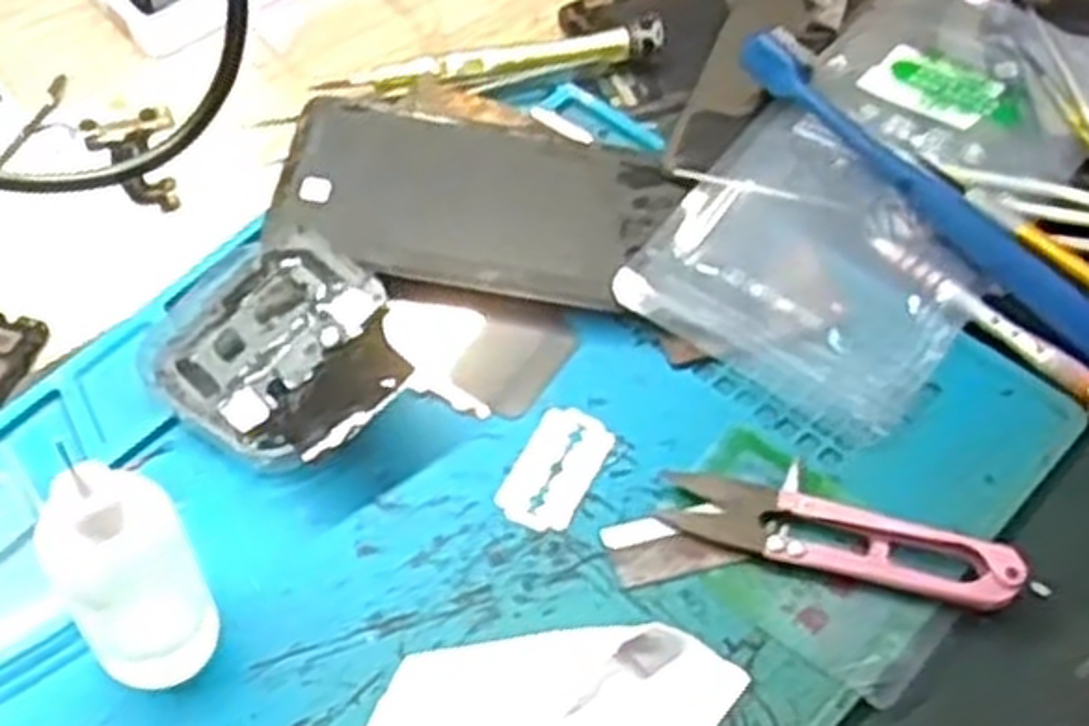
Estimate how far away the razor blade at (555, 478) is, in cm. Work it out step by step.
Edges: (587, 413), (520, 527)
Actual size: about 4.0 cm
Size in pixels = sqrt((587 - 520)^2 + (527 - 413)^2) = 132 px
Focal length: about 1300 px
Depth = focal length * actual size / size in pixels = 1300 * 4.0 / 132 = 39.4 cm
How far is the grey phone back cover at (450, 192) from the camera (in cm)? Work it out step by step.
Edges: (284, 160), (667, 219)
Actual size: about 12.9 cm
Size in pixels = sqrt((667 - 284)^2 + (219 - 160)^2) = 388 px
Depth = focal length * actual size / size in pixels = 1300 * 12.9 / 388 = 43.2 cm
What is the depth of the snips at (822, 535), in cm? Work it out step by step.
Edges: (674, 489), (1029, 588)
Actual size: about 10.5 cm
Size in pixels = sqrt((1029 - 674)^2 + (588 - 489)^2) = 369 px
Depth = focal length * actual size / size in pixels = 1300 * 10.5 / 369 = 37.0 cm
